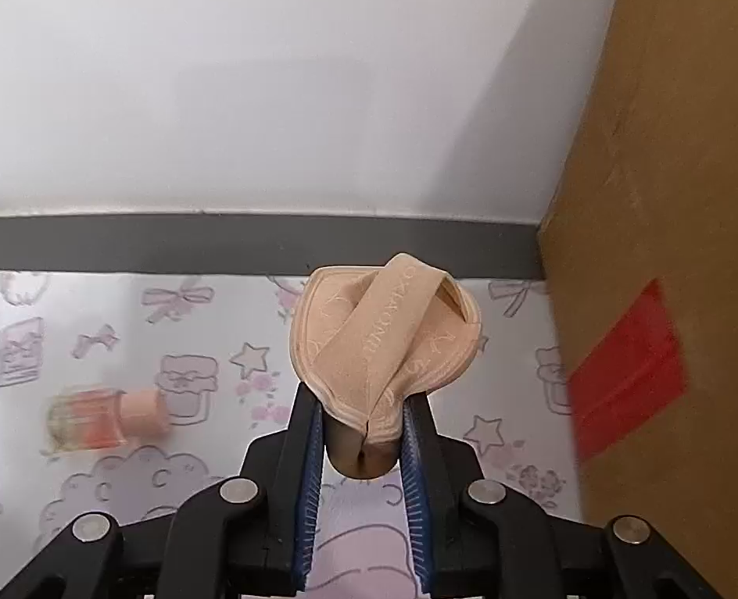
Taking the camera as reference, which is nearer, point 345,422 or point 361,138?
point 345,422

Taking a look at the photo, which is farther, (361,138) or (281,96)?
(361,138)

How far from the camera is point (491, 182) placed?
0.255m

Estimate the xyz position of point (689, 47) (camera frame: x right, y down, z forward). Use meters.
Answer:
(0.096, -0.073, 0.105)

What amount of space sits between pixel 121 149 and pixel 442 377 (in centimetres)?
22.3

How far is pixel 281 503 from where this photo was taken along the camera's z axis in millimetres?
77

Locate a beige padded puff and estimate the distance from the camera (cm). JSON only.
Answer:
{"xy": [385, 333], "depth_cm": 12.2}

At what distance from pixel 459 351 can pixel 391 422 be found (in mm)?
27

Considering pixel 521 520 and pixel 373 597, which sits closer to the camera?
pixel 521 520

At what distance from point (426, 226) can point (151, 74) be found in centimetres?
17.1

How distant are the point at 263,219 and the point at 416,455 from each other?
0.697 feet

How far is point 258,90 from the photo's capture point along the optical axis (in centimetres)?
20.8

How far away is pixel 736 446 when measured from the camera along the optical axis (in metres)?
0.092

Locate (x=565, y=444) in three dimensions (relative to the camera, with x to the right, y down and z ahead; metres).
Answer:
(0.091, 0.068, 0.203)

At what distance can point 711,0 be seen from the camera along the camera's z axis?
0.087 metres

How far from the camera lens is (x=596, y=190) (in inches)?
7.39

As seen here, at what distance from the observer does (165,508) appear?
0.605 ft

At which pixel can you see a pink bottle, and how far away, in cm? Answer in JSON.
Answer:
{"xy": [107, 418], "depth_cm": 18.4}

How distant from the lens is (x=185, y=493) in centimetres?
18.9
